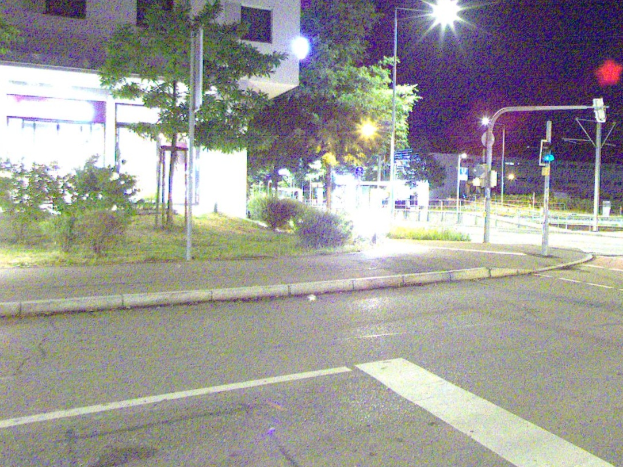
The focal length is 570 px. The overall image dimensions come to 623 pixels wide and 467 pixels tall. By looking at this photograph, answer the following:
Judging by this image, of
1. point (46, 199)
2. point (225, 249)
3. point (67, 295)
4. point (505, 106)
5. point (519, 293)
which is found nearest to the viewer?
point (67, 295)

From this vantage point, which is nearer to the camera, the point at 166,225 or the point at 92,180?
the point at 92,180

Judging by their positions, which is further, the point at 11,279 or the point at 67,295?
the point at 11,279

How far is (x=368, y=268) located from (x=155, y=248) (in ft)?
12.9

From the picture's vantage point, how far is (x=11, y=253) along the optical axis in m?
9.51

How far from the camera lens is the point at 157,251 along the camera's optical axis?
1001 cm

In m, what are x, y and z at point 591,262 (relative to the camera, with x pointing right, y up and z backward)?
(6.43, -0.65, -12.52)

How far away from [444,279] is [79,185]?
7154 millimetres

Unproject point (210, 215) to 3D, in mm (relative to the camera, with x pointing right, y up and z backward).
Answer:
(-2933, 510, -17044)

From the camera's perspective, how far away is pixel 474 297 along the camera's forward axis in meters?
7.83

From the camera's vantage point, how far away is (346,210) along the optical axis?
13.5 metres

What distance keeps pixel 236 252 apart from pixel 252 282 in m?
2.52

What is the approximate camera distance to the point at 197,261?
937 centimetres

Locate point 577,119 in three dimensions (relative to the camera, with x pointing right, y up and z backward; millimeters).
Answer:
(17683, 7216, -35890)

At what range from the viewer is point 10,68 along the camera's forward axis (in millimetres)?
17427

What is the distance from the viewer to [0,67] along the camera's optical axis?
17.3 m

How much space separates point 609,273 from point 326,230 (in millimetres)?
5815

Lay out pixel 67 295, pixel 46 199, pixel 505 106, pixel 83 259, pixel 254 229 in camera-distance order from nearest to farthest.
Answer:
pixel 67 295 → pixel 83 259 → pixel 46 199 → pixel 254 229 → pixel 505 106

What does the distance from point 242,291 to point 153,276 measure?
50.2 inches

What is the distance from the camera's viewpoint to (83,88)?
19.6 metres

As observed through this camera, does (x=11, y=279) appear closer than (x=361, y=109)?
Yes

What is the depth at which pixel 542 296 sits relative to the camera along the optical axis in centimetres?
807

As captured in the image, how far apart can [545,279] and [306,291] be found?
4.49 metres
